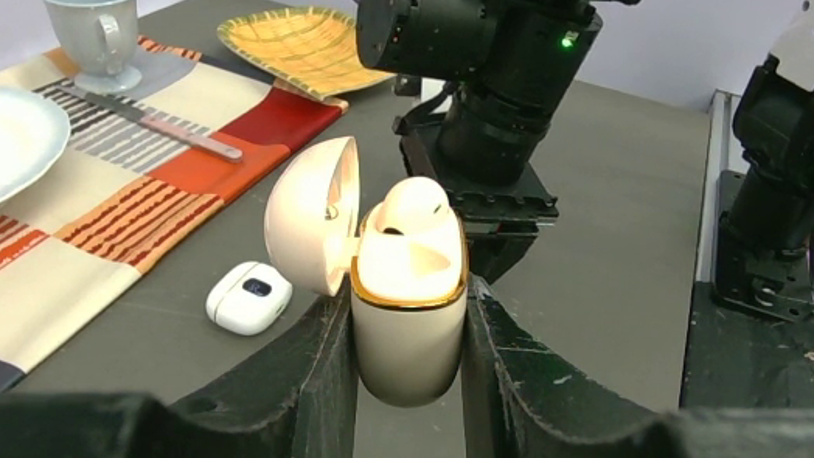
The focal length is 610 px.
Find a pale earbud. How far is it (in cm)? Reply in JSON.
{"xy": [417, 204], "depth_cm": 13.3}
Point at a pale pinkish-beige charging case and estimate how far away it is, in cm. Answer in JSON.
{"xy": [409, 274], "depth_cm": 11.3}
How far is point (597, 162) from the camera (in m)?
0.596
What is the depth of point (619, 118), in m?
0.675
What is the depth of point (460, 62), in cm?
29.5
